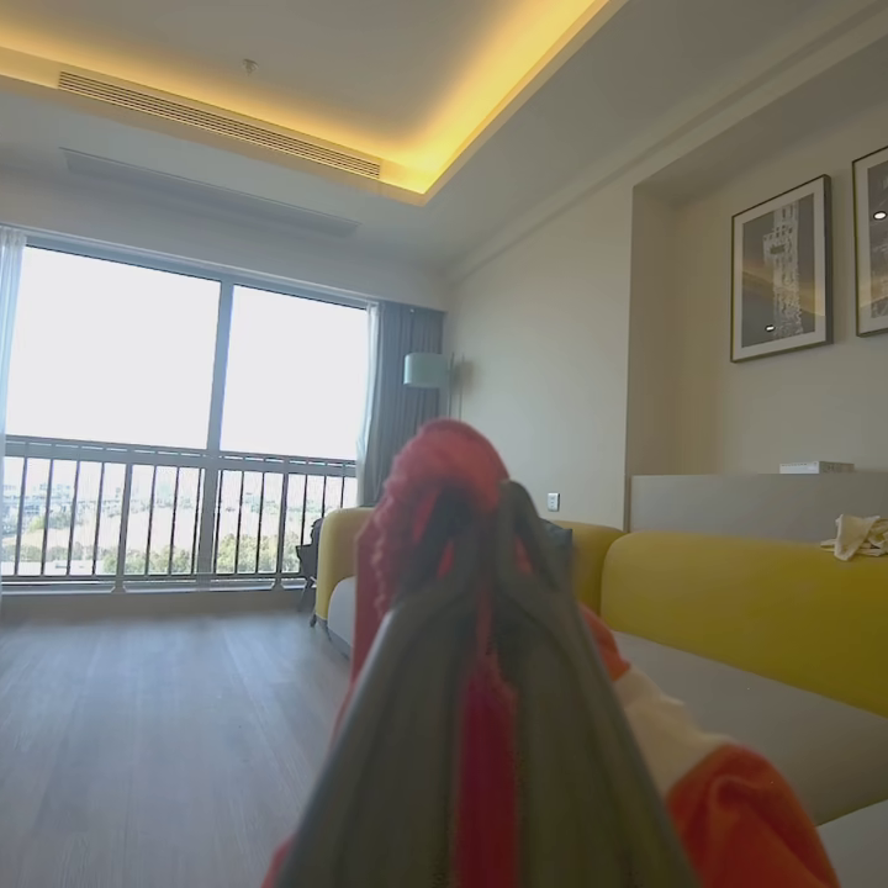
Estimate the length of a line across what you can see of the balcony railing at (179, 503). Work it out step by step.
True span ≈ 69.7 cm
Edge pixels: (175, 582), (182, 448)
Span in the image = √((182 - 175)² + (582 - 448)²) = 134 px
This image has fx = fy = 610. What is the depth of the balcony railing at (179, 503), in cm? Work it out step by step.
Depth = focal length × true span / span in the image = 610 × 69.7 / 134 = 317.3 cm
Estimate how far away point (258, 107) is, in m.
2.584
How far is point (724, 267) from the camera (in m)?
2.323
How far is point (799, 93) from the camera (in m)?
1.893
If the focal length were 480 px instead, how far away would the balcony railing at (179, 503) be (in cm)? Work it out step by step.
Depth = focal length × true span / span in the image = 480 × 69.7 / 134 = 249.7 cm
